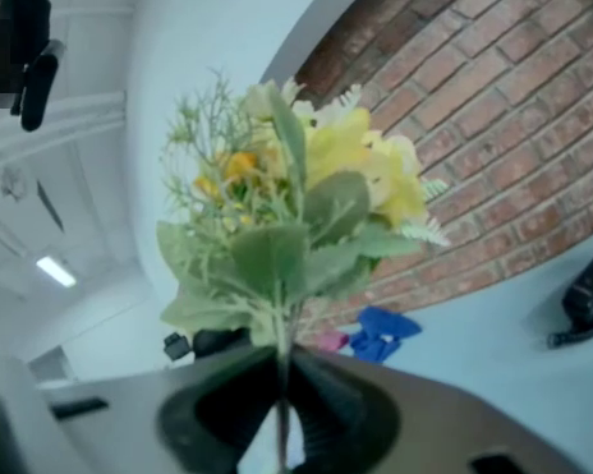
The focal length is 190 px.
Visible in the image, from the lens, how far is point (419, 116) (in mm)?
329

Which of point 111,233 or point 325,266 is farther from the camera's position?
point 111,233

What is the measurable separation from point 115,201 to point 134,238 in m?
0.920

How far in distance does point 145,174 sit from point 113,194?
67.66 inches

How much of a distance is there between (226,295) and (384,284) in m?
0.497

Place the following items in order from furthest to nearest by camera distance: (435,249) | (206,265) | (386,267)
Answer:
1. (386,267)
2. (435,249)
3. (206,265)

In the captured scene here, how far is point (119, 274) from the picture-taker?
3.137 m

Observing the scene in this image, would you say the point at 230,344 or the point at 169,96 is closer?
the point at 169,96

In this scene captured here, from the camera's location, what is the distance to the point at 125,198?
2169 millimetres

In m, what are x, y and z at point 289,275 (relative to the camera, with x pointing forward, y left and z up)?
(0.103, 0.004, -0.021)

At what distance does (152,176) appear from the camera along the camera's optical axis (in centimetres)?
100.7

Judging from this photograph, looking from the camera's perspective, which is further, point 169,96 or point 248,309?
point 169,96

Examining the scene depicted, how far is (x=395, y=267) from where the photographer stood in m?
0.467

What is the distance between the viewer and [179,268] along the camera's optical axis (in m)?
0.102

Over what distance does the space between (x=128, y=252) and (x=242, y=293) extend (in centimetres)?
468.3

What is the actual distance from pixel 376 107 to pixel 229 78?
1.203 feet

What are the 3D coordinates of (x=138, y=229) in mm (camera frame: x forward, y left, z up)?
(2097, 2103, 136)

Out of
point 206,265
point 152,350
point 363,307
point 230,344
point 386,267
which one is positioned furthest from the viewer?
point 152,350

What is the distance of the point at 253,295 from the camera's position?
104 millimetres

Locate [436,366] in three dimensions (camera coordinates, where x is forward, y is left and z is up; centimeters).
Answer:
(26.1, -25.6, -22.4)

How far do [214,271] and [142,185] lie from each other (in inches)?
67.44

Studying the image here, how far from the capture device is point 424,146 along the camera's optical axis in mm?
344

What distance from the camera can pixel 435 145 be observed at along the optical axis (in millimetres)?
331
